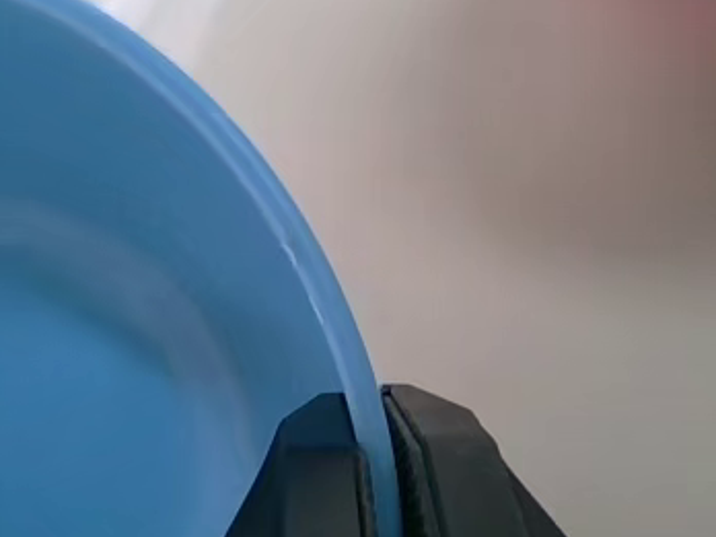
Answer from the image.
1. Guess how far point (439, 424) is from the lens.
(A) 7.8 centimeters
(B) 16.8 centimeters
(A)
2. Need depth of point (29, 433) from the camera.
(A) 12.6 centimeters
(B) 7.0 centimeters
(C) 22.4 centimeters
(A)
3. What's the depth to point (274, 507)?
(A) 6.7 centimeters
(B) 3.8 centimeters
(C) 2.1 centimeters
(A)
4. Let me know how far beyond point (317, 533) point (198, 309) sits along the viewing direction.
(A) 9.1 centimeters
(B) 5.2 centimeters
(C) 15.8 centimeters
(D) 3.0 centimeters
(B)
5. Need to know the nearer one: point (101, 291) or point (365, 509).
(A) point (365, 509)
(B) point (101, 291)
(A)
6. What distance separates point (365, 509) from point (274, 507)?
0.8 centimeters
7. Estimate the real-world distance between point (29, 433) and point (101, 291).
2.7 centimeters
